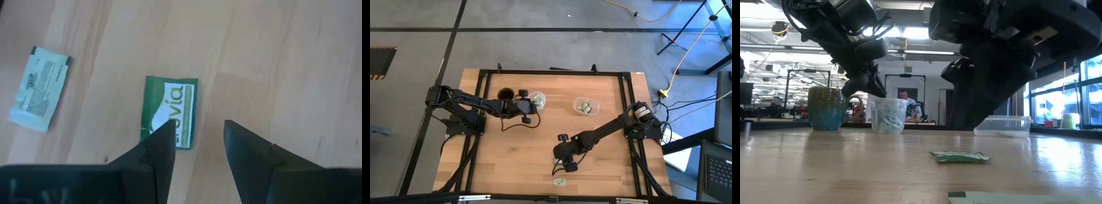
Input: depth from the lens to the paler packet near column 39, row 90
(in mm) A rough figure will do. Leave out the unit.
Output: 142
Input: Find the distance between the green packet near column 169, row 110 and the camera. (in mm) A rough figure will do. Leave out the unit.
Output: 134
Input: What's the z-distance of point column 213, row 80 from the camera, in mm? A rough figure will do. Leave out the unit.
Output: 137
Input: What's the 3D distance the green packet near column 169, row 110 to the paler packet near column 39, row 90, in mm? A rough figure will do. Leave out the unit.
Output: 104
